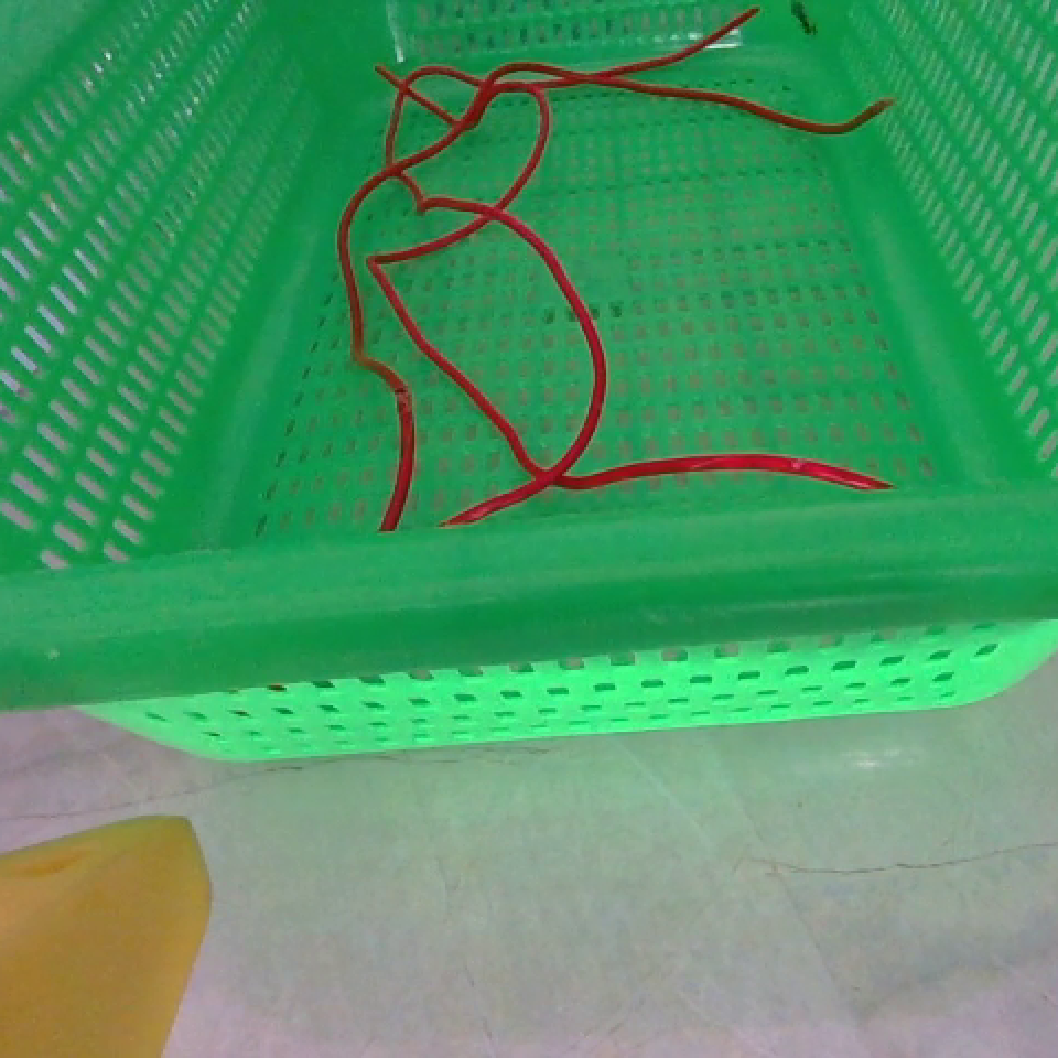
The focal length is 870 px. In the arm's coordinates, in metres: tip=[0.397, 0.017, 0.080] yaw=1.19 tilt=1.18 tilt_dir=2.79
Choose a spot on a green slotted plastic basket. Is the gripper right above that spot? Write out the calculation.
Green slotted plastic basket: at (587, 574)
Where the gripper would land: (663, 1013)
Offset right in the picture ≈ -0.003 m
Offset up in the picture ≈ 0.017 m
Picture right, in the arm's axes = (cos(yaw), sin(yaw)) = (cos(1.19), sin(1.19)) = (0.372, 0.928)
Picture up, in the arm's axes = (-sin(yaw), cos(yaw)) = (-0.928, 0.372)
Move = offset right · picture right + offset up · picture up = -0.003 · (0.372, 0.928) + 0.017 · (-0.928, 0.372) = (-0.017, 0.004) m
Goal = tip + move = (0.397, 0.017) + (-0.017, 0.004) = (0.380, 0.021) m
Distance to move = √((-0.017)² + 0.004²) = 0.017 m
Lined up (within 0.02 m)? 0.017 < 0.02, so yes
